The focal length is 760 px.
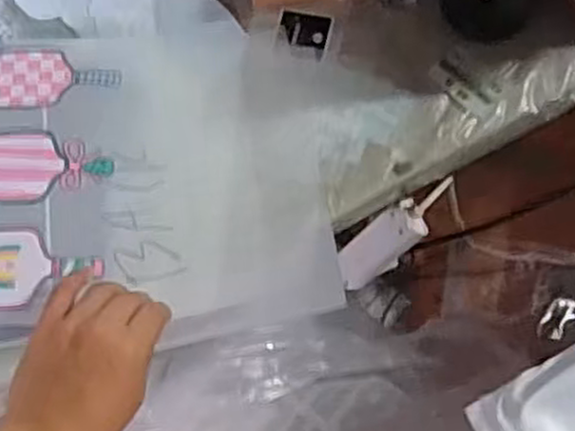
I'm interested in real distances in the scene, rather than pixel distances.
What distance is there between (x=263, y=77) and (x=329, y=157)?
0.326ft

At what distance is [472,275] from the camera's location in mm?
1395

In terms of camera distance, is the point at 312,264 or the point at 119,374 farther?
the point at 312,264

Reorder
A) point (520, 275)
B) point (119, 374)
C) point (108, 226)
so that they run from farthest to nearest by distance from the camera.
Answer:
point (520, 275), point (108, 226), point (119, 374)

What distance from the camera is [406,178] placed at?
649 millimetres

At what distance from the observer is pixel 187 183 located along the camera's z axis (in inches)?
25.55

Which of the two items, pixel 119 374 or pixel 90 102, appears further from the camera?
pixel 90 102

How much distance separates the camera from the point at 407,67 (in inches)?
26.84

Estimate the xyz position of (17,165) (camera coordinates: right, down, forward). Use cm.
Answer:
(-22.8, -4.3, 63.9)

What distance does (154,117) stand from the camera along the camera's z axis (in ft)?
2.181

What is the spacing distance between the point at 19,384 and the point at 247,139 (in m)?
0.276

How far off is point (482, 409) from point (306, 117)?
29.1 cm

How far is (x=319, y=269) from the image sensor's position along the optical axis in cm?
63.3

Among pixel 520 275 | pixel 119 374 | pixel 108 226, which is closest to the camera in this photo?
pixel 119 374

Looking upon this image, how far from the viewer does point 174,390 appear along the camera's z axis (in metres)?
0.820

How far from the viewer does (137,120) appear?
0.662 metres

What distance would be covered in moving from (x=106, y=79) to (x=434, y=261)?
86.0cm

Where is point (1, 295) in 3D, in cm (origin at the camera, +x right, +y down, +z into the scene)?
(-22.6, 6.3, 60.9)

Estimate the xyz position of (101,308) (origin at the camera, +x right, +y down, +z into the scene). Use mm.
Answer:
(-128, 63, 530)

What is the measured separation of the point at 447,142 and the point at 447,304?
787 mm

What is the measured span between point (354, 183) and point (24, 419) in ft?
1.031

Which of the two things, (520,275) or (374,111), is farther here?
(520,275)

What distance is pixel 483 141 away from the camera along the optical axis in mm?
668
